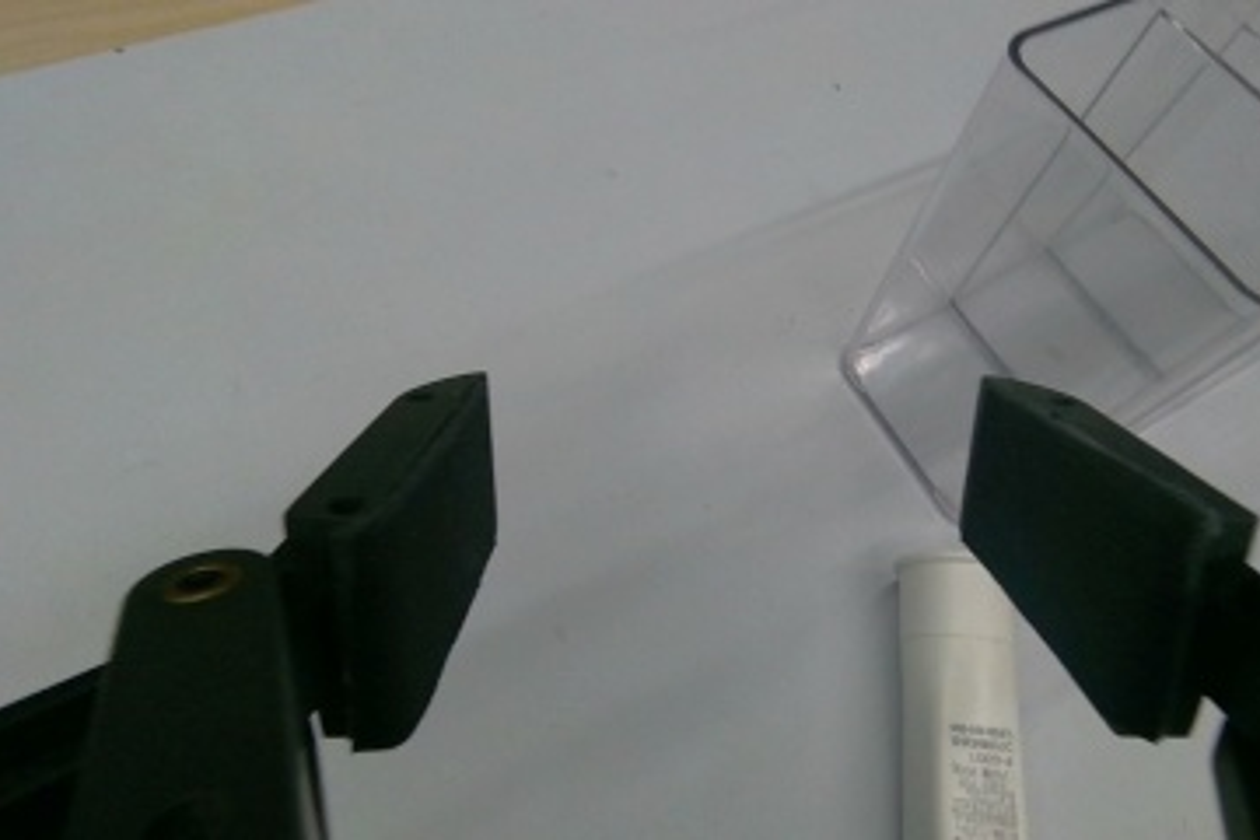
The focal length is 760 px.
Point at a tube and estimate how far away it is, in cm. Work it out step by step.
Location: (964, 701)
Opposite edges: (902, 696), (1017, 694)
Size in the image = √((1017 − 902)² + (696 − 694)²) = 115 px
Real size ≈ 2.4 cm
Distance = focal length × real size / size in the image = 760 × 2.4 / 115 = 15.9 cm
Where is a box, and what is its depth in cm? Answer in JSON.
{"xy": [1135, 229], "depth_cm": 11.4}
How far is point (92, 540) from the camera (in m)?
0.175
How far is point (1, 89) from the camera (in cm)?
22.9
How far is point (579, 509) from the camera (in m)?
0.190
